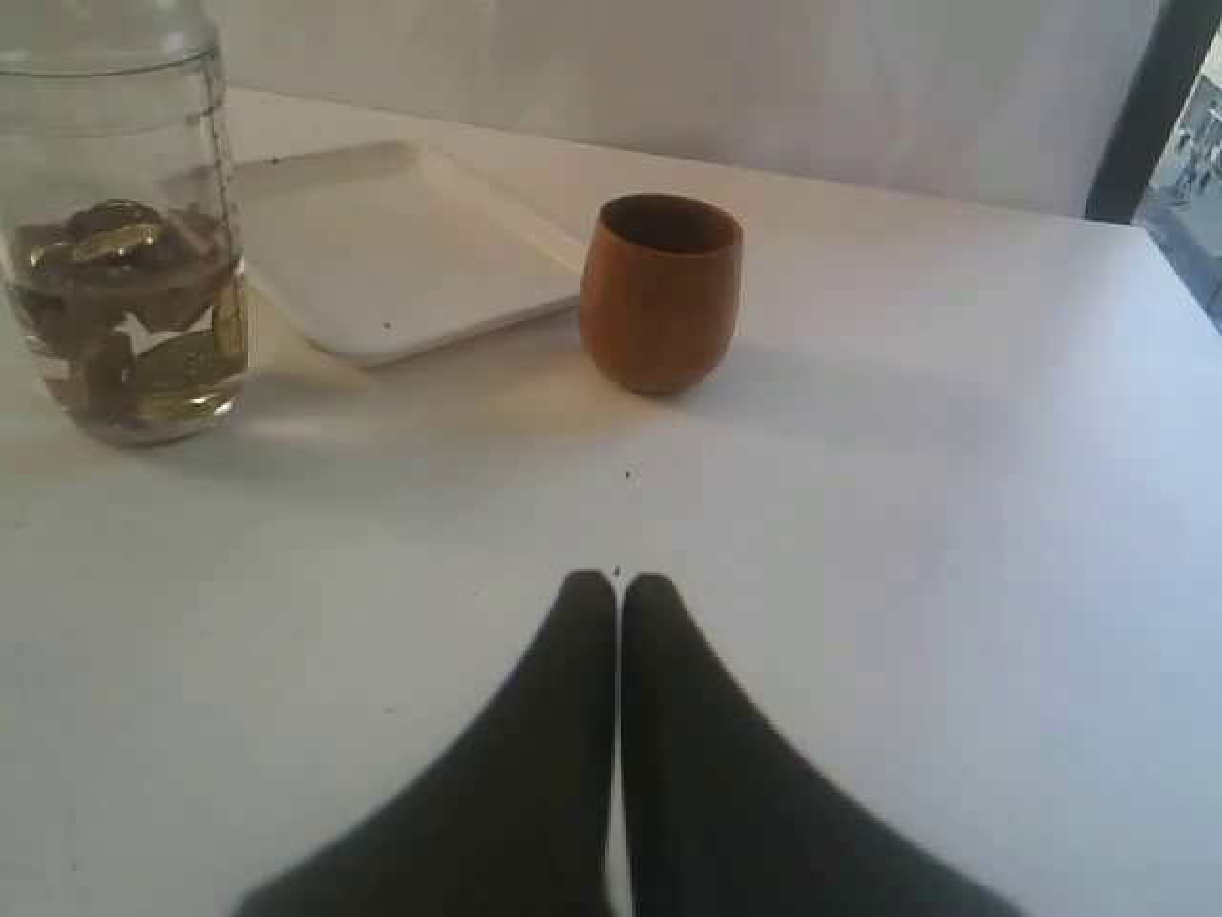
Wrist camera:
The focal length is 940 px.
> Which direction, right or left, would a camera pan that heads away from the white tray @ 384,247?
right
> After a pan to centre the white tray @ 384,247 that goes twice as far as needed, on which side of centre does the white tray @ 384,247 end up, right or left?
right
